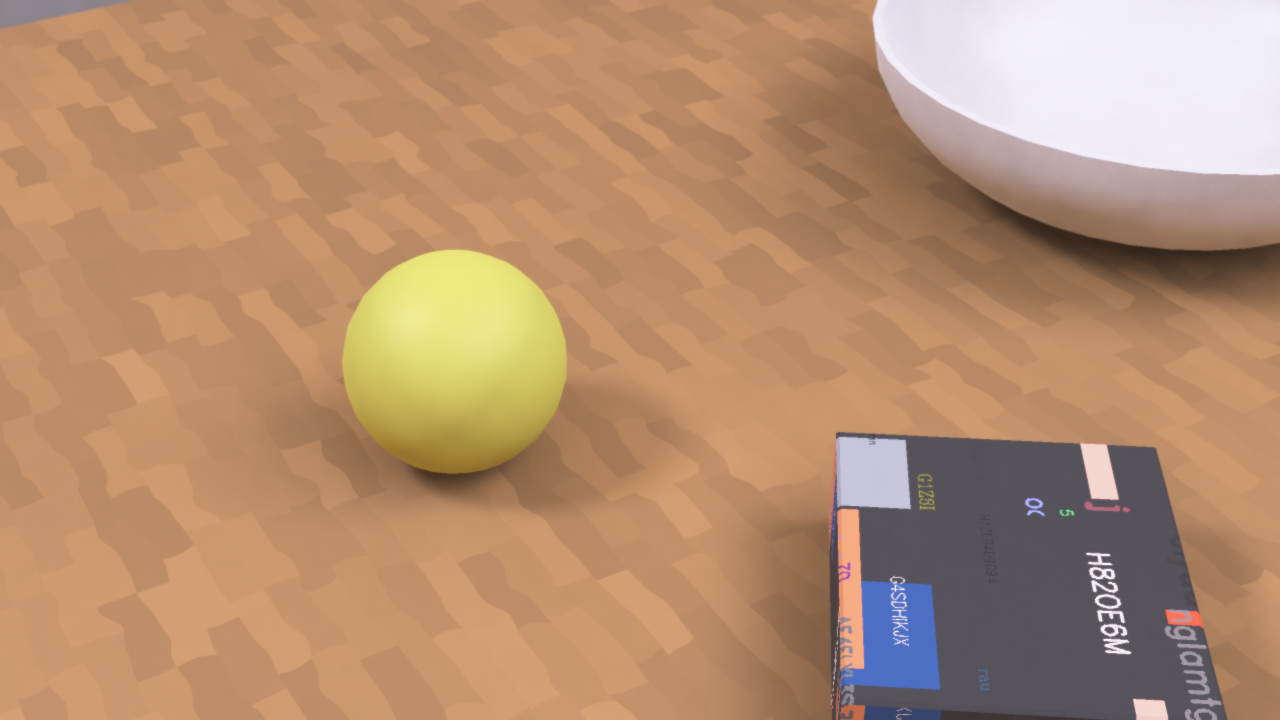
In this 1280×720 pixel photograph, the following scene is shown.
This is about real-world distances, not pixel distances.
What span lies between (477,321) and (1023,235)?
8.35 inches

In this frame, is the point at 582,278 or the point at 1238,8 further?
the point at 1238,8

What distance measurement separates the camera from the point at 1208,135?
622 millimetres

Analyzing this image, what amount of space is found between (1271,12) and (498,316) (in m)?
0.343

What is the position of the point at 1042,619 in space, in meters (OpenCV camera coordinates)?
(0.085, 0.055, 0.384)

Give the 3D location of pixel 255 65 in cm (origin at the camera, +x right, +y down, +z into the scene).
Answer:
(-14.3, -10.9, 67.5)

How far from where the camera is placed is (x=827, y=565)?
1.448 ft

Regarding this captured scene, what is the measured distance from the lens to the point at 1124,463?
429mm

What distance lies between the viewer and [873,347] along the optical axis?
1.707 feet

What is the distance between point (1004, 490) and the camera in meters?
0.420

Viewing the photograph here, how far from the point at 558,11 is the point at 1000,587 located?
39.1 cm

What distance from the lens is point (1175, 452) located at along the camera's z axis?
18.88 inches

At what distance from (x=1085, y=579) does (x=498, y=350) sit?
146mm

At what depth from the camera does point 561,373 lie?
45.6cm

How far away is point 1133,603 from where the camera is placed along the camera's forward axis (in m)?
0.388

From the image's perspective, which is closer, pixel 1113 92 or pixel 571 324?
pixel 571 324

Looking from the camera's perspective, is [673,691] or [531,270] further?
[531,270]

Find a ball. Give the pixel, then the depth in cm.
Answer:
(454,361), 43.5 cm
